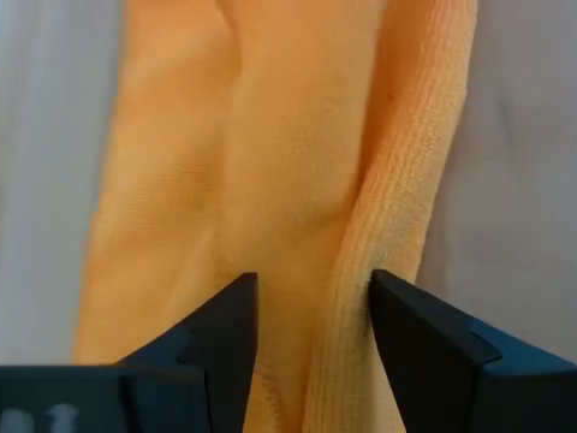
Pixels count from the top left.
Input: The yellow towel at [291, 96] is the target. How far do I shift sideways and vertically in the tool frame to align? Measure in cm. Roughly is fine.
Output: 1 cm to the left; 5 cm up
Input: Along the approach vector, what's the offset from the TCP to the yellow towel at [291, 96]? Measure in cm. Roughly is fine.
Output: roughly 3 cm
